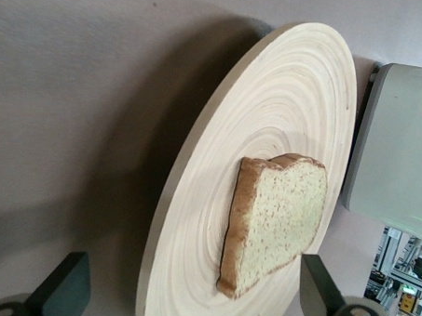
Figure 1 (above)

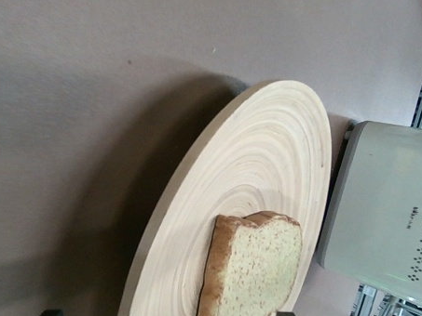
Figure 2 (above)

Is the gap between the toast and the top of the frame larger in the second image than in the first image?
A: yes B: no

A

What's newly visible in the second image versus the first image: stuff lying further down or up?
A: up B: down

A

